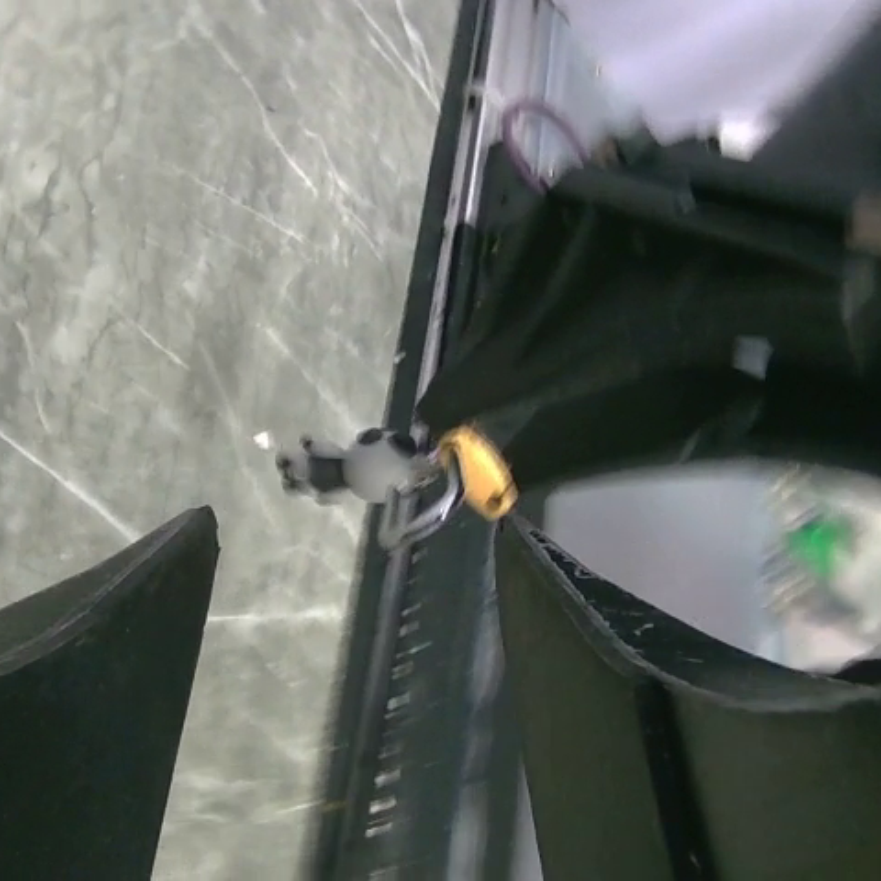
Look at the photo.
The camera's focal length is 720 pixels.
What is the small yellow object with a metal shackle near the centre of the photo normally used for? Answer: Locking or securing things
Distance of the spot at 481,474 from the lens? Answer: 8.4 in
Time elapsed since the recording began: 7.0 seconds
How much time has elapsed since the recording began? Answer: 7.0 seconds have elapsed since the recording began.
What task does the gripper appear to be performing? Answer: Handling a small padlock
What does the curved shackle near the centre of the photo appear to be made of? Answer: Shiny metal
